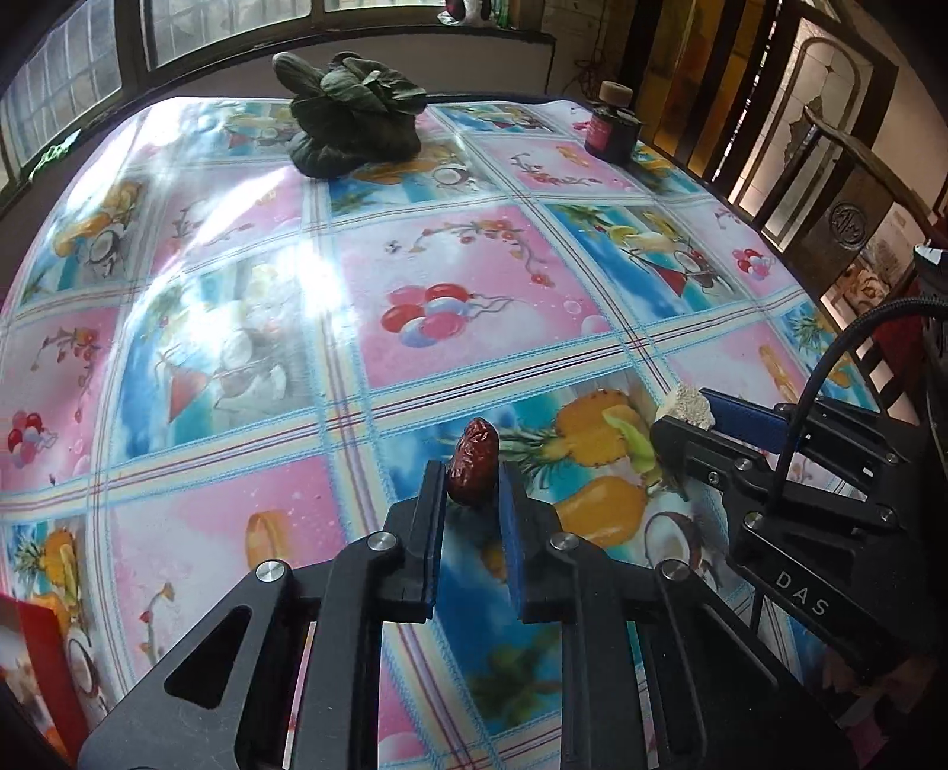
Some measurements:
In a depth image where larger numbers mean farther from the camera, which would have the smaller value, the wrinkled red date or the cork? the wrinkled red date
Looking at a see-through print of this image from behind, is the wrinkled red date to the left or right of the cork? right
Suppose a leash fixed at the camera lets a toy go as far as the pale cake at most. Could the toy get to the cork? no
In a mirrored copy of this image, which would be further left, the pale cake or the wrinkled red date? the pale cake
